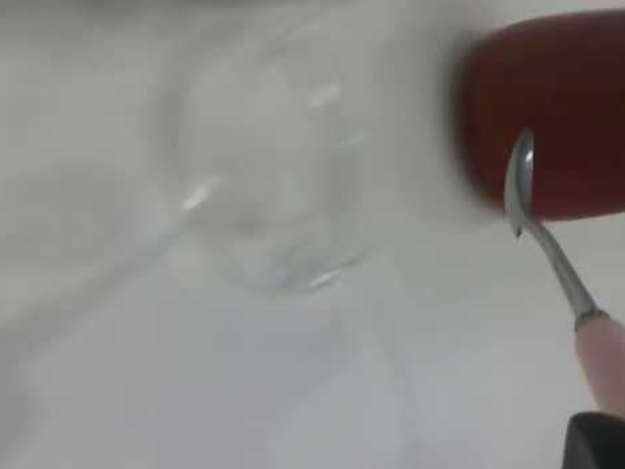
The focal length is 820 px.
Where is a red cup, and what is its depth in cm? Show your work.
Pixel: (594, 82)
Edge pixels: (561, 14), (586, 216)
Size in the image = √((586 - 561)² + (216 - 14)²) = 204 px
Real size ≈ 8.8 cm
Distance = focal length · real size / size in the image = 820 · 8.8 / 204 = 35.4 cm
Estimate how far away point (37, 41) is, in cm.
21.6
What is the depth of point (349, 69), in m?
0.32
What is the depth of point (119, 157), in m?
0.23
